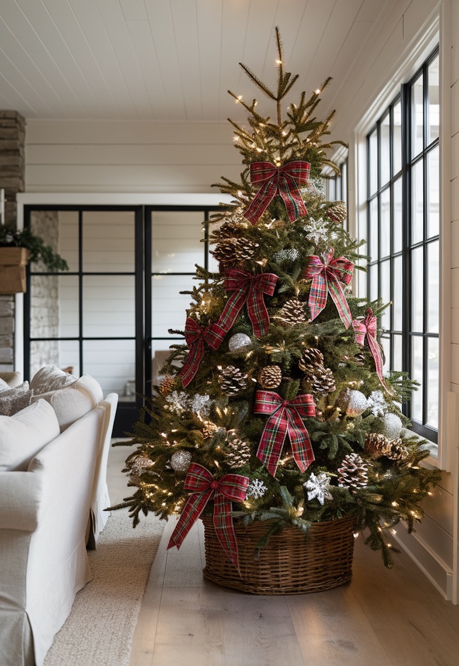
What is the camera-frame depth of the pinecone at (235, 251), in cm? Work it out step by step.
Edges: (212, 255), (258, 244)
Actual size across the line of sight: about 20.5 cm
Apparent size = sqrt((258 - 212)^2 + (255 - 244)^2) = 47 px
Focal length: about 650 px
Depth = focal length * actual size / apparent size = 650 * 20.5 / 47 = 283.5 cm
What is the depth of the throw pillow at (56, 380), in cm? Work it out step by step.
Edges: (30, 389), (75, 377)
Actual size across the line of sight: about 26.1 cm
Apparent size = sqrt((75 - 30)^2 + (389 - 377)^2) = 47 px
Depth = focal length * actual size / apparent size = 650 * 26.1 / 47 = 361.0 cm
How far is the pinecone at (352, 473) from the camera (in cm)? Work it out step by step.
Edges: (354, 452), (354, 490)
Actual size across the line of sight: about 14.8 cm
Apparent size = 490 - 452 = 38 px
Depth = focal length * actual size / apparent size = 650 * 14.8 / 38 = 253.2 cm
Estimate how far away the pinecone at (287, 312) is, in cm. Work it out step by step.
Edges: (271, 318), (307, 318)
Actual size across the line of sight: about 15.0 cm
Apparent size = 307 - 271 = 36 px
Depth = focal length * actual size / apparent size = 650 * 15.0 / 36 = 270.8 cm
